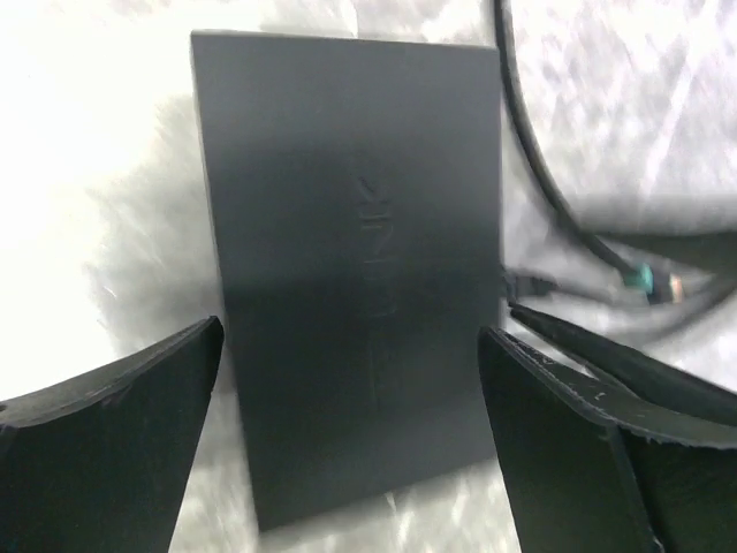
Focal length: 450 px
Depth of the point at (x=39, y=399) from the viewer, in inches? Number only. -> 3.3
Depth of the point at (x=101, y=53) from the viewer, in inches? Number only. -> 5.3
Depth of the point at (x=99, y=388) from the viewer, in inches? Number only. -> 3.5
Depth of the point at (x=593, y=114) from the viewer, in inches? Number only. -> 8.0
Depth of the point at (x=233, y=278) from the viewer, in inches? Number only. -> 5.2
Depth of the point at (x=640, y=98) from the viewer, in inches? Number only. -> 8.4
